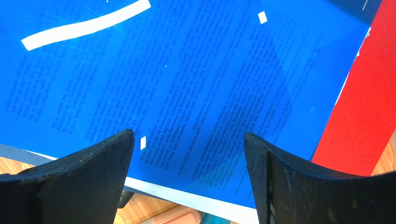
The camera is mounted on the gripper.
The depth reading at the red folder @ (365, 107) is 19 centimeters.
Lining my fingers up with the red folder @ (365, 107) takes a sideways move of 17 centimeters to the right.
